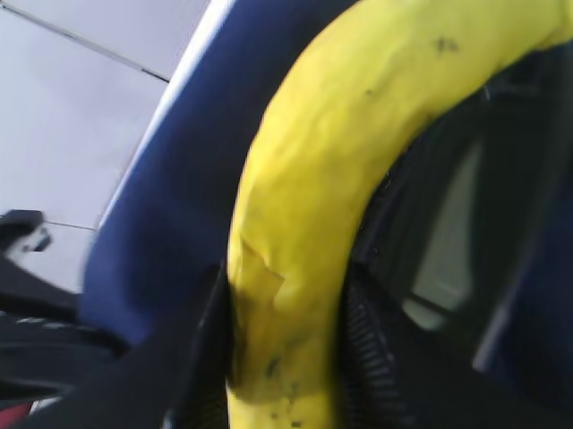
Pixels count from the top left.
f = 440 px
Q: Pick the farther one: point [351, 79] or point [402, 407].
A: Point [351, 79].
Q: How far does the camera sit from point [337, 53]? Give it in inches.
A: Roughly 3.6 inches.
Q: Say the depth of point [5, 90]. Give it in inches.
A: Roughly 32.1 inches.
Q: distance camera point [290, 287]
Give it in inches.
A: Roughly 3.9 inches.
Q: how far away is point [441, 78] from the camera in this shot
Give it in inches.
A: Roughly 3.6 inches.
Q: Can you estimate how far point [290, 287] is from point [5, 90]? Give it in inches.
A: Roughly 36.0 inches.
